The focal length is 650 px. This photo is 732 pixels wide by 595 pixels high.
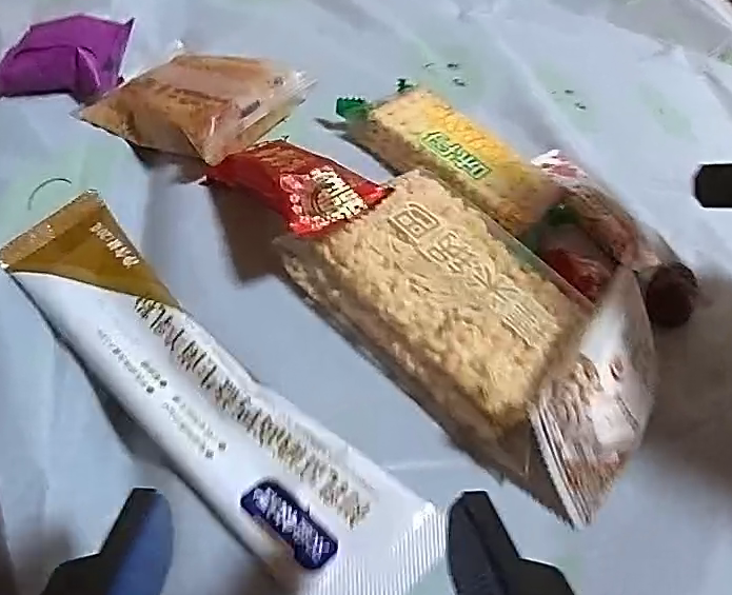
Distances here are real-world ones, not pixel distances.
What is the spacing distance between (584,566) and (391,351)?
0.305ft

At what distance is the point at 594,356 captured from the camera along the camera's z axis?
19.6 cm

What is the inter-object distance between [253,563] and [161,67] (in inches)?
8.47

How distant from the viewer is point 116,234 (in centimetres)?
20.7

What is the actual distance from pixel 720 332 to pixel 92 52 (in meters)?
0.314

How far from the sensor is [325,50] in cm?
33.8

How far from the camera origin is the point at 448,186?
0.253 metres

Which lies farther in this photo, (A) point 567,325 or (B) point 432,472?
(A) point 567,325

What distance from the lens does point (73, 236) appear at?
0.671 feet

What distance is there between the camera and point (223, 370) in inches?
7.11

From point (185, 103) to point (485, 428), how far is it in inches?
6.66

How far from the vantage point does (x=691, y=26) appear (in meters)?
0.718

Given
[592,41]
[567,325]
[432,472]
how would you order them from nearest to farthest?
1. [432,472]
2. [567,325]
3. [592,41]

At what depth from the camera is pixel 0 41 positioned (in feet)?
0.923

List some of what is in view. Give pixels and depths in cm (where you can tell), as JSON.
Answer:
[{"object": "rice-cracker bar", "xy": [434, 301], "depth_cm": 20.8}, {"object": "purple candy", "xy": [60, 61], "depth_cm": 25.3}, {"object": "yellow cracker pack", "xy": [459, 151], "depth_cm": 27.5}, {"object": "long white sachet", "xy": [222, 430], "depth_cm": 17.4}, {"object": "red packet", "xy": [312, 198], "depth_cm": 21.6}, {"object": "clear-wrapped biscuit", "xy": [197, 102]}]

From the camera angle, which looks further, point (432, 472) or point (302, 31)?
point (302, 31)

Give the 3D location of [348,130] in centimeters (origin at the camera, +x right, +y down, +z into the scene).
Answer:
(-0.7, -7.6, 28.7)

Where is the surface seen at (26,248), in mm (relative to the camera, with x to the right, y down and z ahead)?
(-116, -18, 201)
